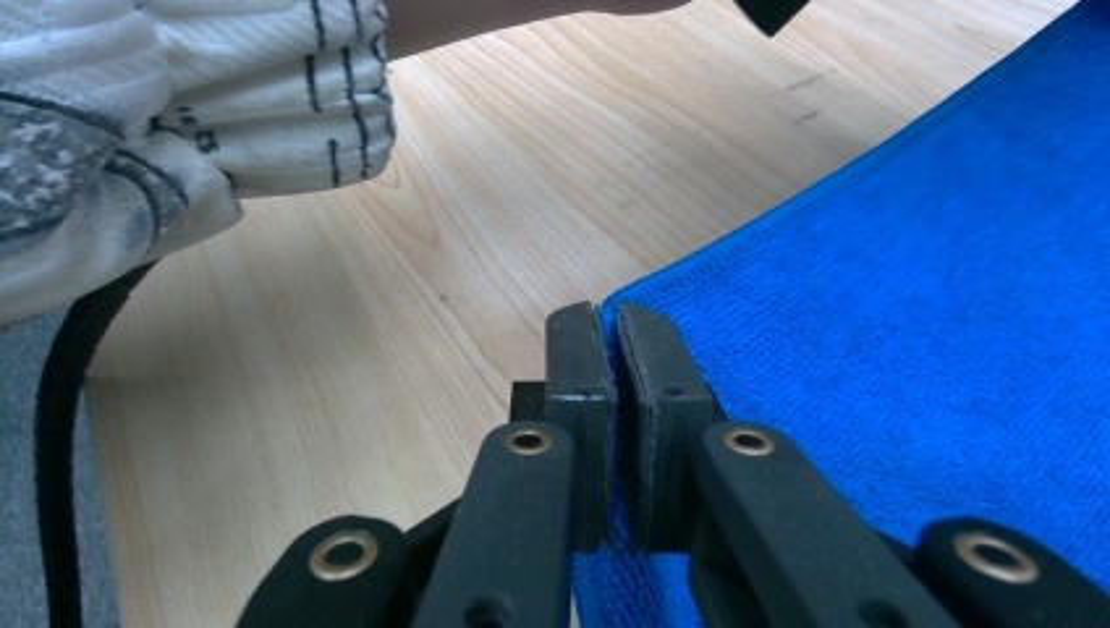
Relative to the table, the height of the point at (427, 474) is 0.0 cm.
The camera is 15.9 cm above the table.
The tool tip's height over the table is 6.4 cm.
